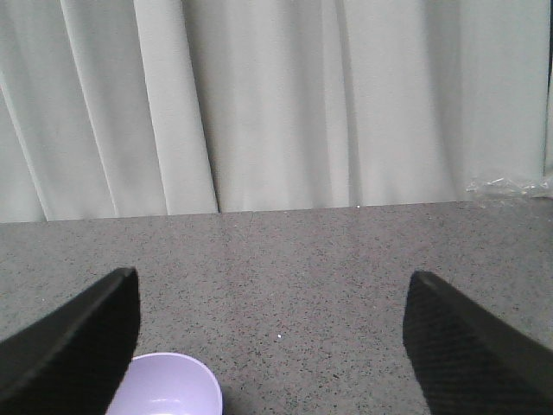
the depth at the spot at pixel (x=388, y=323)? ~49.4 centimeters
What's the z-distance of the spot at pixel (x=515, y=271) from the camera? ~55.7 centimeters
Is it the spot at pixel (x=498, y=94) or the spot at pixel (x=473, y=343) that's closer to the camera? the spot at pixel (x=473, y=343)
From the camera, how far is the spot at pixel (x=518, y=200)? ~71.7 centimeters
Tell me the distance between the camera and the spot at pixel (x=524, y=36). ~63.7 centimeters
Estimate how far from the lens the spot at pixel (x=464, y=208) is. ~71.6 centimeters
